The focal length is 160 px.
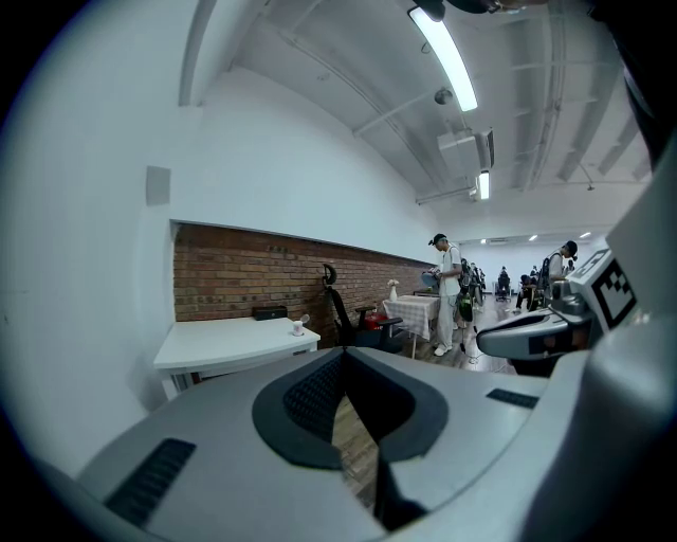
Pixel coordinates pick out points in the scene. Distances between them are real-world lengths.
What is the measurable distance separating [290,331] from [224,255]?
73.9cm

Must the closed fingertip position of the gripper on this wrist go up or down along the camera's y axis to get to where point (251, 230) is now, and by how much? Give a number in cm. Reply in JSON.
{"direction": "up", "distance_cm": 35.0}

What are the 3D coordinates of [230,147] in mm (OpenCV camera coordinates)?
(-817, -907, 865)

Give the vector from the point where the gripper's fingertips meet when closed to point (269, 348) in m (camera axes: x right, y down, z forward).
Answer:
(-0.346, 0.318, 0.564)

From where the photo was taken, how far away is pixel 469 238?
3.719 meters

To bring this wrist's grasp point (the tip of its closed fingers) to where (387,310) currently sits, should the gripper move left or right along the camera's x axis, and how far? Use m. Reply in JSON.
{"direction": "right", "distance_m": 0.612}

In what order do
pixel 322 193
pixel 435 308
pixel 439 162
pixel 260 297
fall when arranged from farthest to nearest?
pixel 439 162 > pixel 435 308 > pixel 322 193 > pixel 260 297

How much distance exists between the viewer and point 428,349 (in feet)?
6.562

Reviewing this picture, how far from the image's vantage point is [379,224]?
83.85 inches

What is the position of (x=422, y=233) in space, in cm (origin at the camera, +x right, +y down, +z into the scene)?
(184.1, -83.3, 333.0)

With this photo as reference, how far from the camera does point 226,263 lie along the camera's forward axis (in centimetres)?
103.5

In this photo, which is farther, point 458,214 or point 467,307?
point 458,214

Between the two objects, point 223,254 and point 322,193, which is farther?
point 322,193

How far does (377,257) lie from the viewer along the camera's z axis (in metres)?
2.315

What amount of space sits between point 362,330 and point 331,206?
1.391 m

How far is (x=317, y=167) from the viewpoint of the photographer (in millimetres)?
1426

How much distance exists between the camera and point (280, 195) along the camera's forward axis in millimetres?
1180

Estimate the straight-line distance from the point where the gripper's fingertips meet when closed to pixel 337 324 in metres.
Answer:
1.408

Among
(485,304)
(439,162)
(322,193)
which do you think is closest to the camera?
(322,193)

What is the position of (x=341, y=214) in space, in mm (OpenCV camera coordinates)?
(3, -593, 1637)

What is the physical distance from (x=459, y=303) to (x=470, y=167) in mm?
2064

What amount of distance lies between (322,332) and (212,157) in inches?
70.81

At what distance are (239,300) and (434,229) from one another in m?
4.710

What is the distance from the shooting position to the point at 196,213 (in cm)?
77.3

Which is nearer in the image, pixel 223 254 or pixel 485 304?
pixel 223 254

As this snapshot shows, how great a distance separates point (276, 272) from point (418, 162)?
2921 millimetres

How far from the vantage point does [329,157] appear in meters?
1.524
